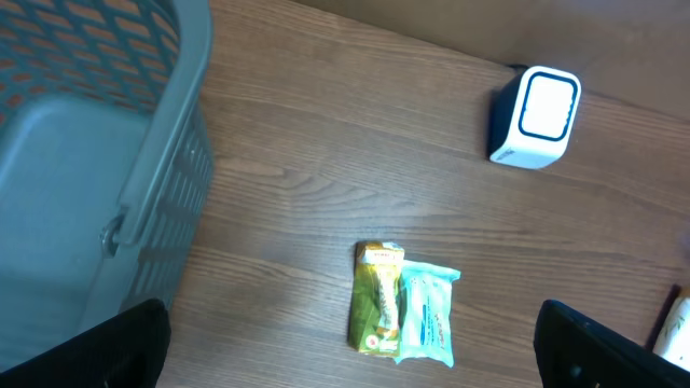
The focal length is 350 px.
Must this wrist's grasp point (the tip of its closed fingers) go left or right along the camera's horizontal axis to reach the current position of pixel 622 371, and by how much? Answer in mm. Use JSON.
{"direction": "right", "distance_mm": 50}

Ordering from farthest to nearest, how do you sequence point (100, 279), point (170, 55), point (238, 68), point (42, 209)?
point (238, 68) > point (42, 209) > point (170, 55) > point (100, 279)

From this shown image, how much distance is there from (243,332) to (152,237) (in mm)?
217

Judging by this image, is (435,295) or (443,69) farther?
(443,69)

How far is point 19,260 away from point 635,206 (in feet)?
2.77

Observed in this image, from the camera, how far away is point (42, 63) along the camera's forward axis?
34.4 centimetres

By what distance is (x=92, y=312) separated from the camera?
19.0cm

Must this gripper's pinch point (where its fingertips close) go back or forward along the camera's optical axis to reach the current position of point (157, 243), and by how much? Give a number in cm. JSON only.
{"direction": "forward", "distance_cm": 18.6}

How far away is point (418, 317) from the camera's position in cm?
43.7

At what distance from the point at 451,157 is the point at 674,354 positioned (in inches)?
17.14

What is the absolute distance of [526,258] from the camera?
1.661ft

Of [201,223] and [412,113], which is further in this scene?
[412,113]

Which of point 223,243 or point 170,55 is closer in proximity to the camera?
point 170,55

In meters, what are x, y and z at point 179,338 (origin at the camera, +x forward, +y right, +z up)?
(0.418, -0.201, -0.173)

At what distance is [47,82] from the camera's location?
0.38 m

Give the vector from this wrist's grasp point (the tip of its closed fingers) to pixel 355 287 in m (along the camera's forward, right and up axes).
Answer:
(0.361, 0.013, -0.087)

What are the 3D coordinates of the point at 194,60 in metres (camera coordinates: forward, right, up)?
(0.192, -0.083, 0.074)

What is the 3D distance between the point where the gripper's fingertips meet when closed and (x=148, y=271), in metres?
0.24

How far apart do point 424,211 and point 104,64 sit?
40.4cm

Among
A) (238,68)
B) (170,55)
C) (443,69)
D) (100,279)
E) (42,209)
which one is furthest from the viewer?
(443,69)

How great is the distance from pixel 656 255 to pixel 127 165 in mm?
771

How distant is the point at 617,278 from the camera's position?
0.52 m

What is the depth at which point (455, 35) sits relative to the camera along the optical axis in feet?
1.69

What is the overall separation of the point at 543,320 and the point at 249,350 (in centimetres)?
41.5

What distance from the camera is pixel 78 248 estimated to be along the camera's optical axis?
403mm

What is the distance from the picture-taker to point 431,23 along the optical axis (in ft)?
1.65

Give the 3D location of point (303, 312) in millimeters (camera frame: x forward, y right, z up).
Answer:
(446, -54, -149)
